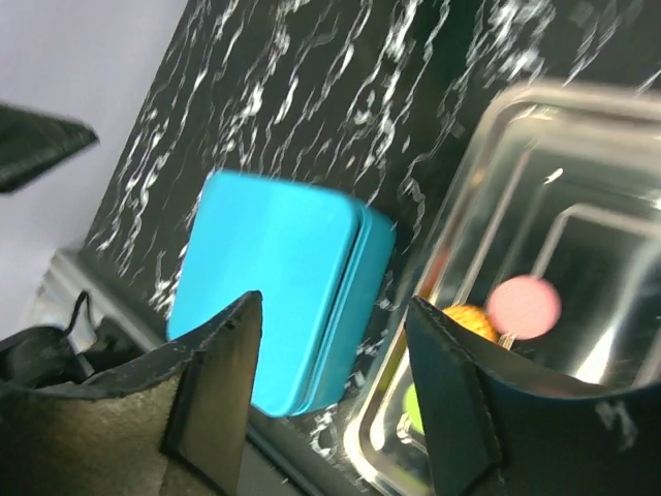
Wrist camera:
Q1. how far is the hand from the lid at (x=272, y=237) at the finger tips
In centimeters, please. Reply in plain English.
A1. Distance from the claw tips to the lid at (x=272, y=237) is estimated at 20.9 centimeters.

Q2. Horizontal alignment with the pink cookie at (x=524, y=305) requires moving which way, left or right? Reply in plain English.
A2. To line up with the pink cookie at (x=524, y=305), the gripper must shift right.

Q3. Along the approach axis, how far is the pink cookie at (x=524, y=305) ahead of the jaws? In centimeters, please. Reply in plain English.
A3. Projected onto the approach axis, the distance from the fingertips to the pink cookie at (x=524, y=305) comes to 7.9 centimeters.

